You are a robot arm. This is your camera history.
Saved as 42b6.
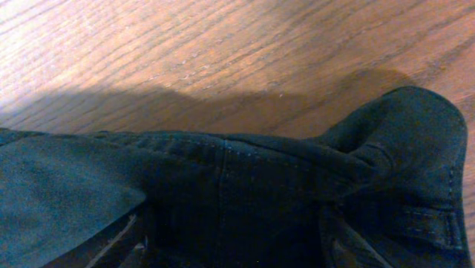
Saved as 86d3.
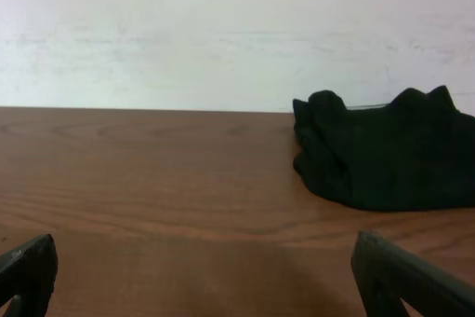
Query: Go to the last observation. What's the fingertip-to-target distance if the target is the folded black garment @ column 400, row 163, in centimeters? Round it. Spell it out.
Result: thirty-eight centimetres
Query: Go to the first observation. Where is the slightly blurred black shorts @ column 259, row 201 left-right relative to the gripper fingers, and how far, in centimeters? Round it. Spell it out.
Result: one centimetre to the right
